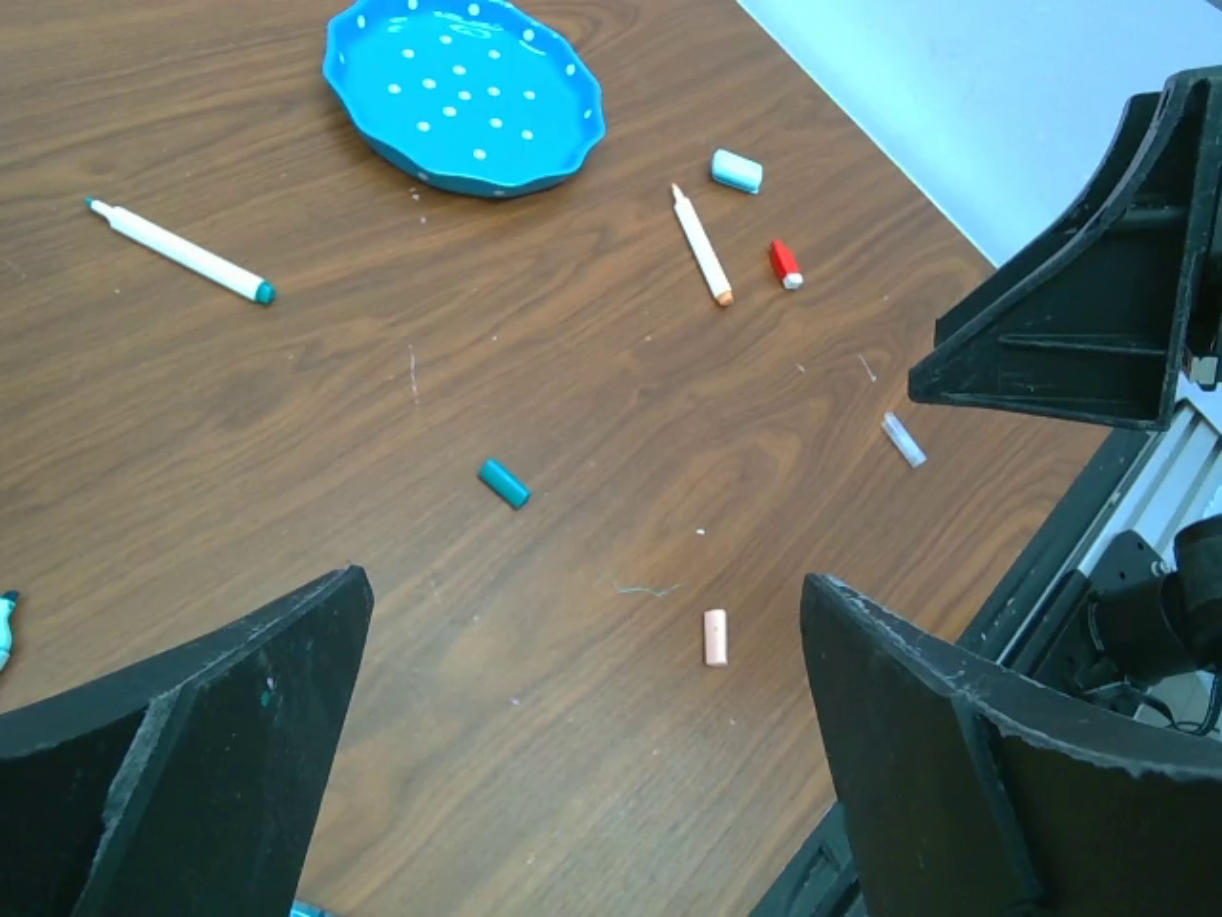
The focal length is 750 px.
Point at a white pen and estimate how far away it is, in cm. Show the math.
Location: (249, 285)
Endpoints: (86, 203), (274, 297)
Size in pixels = sqrt((274 - 86)^2 + (297 - 203)^2) = 210 px
Actual size: about 11.3 cm
Distance = focal length * actual size / size in pixels = 750 * 11.3 / 210 = 40.4 cm
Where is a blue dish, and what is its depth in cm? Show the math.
Location: (468, 94)
Endpoints: (340, 98), (600, 98)
Size in pixels = 600 - 340 = 260 px
Actual size: about 18.6 cm
Distance = focal length * actual size / size in pixels = 750 * 18.6 / 260 = 53.7 cm
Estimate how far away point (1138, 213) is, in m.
0.213
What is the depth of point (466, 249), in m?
0.485
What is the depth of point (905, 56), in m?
0.705
